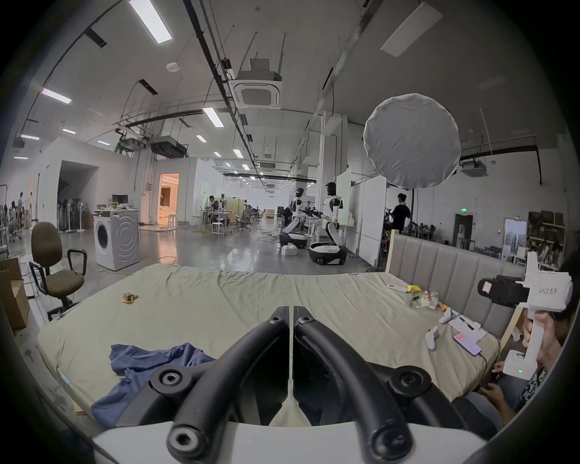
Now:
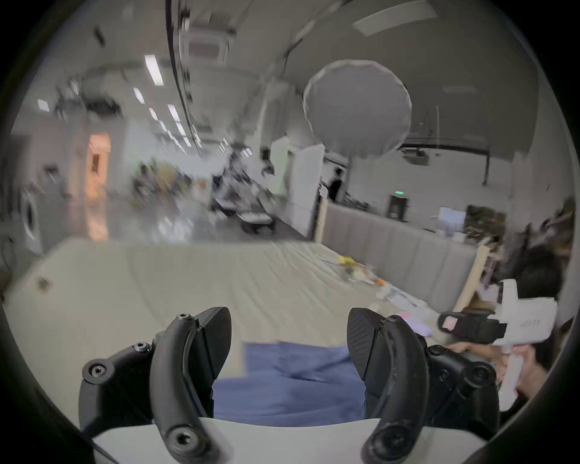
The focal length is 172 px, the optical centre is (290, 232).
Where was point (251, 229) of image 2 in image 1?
[320, 258]
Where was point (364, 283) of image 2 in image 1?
[428, 309]
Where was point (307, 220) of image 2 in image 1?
[376, 250]
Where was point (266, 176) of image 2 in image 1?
[334, 208]
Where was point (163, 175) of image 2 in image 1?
[232, 208]
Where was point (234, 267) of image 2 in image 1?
[314, 295]
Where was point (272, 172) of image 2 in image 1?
[338, 204]
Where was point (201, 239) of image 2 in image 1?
[273, 269]
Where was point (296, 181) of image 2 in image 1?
[362, 211]
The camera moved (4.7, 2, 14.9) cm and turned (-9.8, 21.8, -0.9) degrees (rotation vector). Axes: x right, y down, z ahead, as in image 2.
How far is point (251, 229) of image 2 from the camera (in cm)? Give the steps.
Match in image 1: (320, 258)
Lens distortion: small
Corrected for the turn = (320, 258) rotated by (9.8, -21.8, 0.9) degrees = (253, 228)
Parallax in x = 253 - 251 = 2 px, too small to triangulate
Depth ≈ 297.6 cm
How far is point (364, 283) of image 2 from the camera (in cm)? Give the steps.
Match in image 1: (428, 309)
Lens distortion: too large to triangulate
Depth ≈ 85.9 cm
